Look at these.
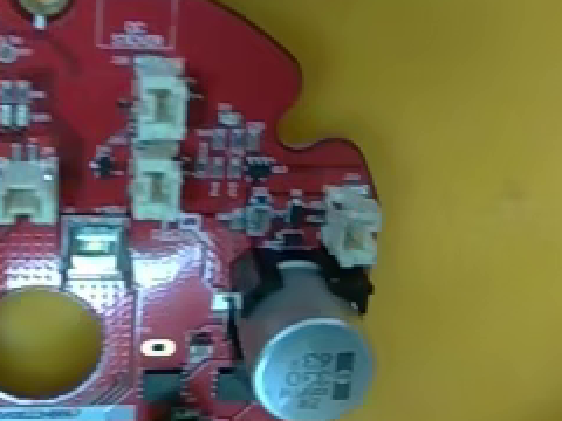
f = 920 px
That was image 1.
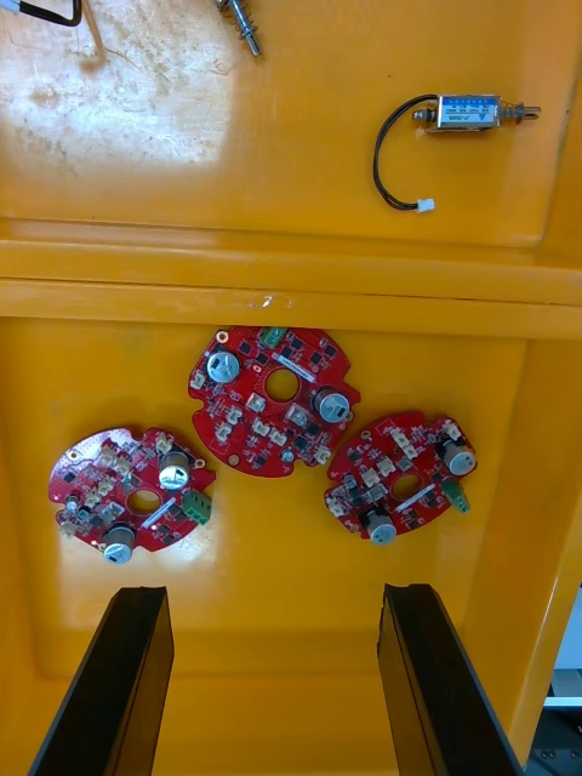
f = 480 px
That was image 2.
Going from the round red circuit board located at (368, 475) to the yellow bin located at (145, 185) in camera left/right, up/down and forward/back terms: 12 cm to the left, 15 cm up and 4 cm back.
